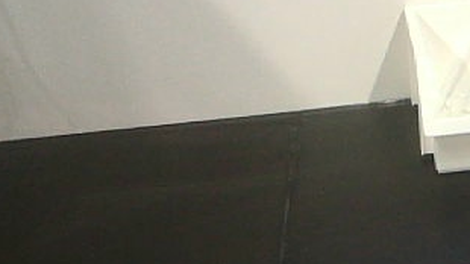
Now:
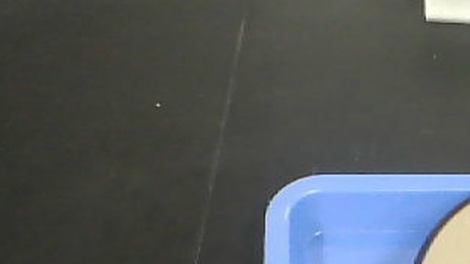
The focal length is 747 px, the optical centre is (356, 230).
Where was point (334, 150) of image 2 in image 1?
out of view
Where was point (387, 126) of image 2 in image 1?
[417, 252]
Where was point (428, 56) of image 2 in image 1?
[444, 198]
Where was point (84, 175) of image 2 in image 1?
out of view
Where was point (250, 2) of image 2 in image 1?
[292, 185]
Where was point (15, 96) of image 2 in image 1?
out of view
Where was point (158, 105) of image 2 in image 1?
out of view
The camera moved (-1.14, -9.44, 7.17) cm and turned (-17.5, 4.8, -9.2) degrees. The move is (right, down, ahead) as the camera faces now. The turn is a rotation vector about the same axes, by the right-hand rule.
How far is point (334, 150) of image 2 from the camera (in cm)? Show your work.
Same point in image 1: out of view, so can't triangulate
Depth by eye ≈ 52.7 cm
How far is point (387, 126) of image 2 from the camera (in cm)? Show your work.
Same point in image 1: (417, 252)
Lens distortion: small
Corrected for the turn = (417, 252) rotated by (17.5, -4.8, 9.2) degrees = (370, 25)
Parallax in y = 25 − 126 = -101 px
Pixels from centre = 25 − 230 = -205 px
Depth = (focal length × move down − pixels from centre × move ahead) / parallax = (747 × (-9.44) − (-205) × 7.17) / (-101) = (-7051.68 − (-1469.85)) / (-101) = -5581.83 / (-101) = 55.3 cm
